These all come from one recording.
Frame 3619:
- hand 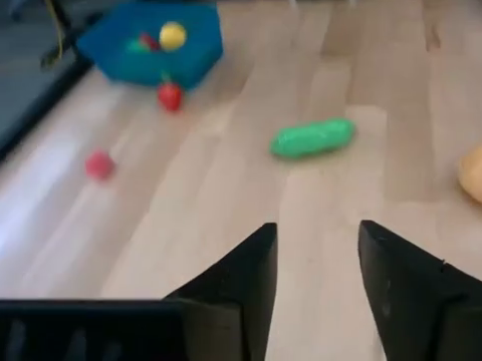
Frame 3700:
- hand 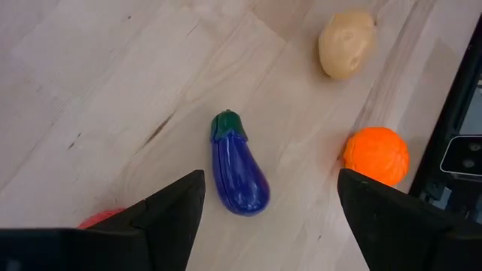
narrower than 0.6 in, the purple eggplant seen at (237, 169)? No.
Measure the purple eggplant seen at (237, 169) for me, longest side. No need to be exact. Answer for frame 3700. The physical length of the purple eggplant seen at (237, 169) comes to roughly 3 in.
